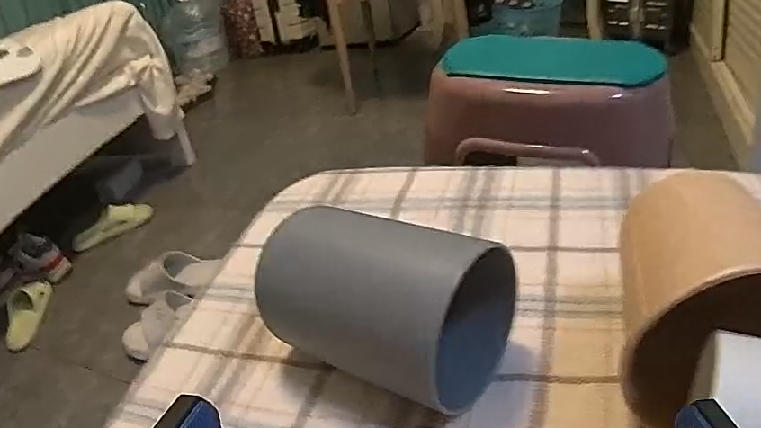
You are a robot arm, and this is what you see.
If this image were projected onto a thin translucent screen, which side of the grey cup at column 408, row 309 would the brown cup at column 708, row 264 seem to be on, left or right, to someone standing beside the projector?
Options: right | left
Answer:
right
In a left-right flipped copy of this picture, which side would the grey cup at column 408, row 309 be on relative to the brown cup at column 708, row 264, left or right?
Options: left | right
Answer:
right
